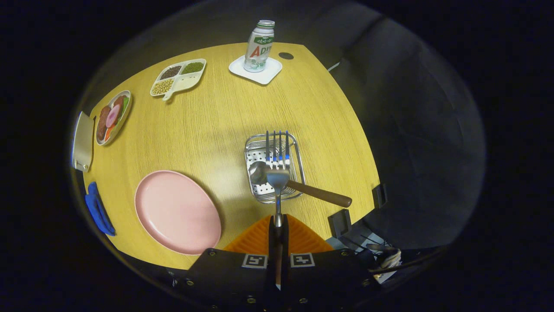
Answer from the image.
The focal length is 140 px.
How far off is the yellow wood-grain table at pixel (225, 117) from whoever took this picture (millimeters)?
I'd say 282 millimeters.

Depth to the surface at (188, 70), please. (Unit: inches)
Approximately 10.2 inches.

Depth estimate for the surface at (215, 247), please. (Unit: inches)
Approximately 8.7 inches.

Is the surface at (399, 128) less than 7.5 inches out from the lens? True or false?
False

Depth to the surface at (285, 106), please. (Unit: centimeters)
I'd say 32.7 centimeters.

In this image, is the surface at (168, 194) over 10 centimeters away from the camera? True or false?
True

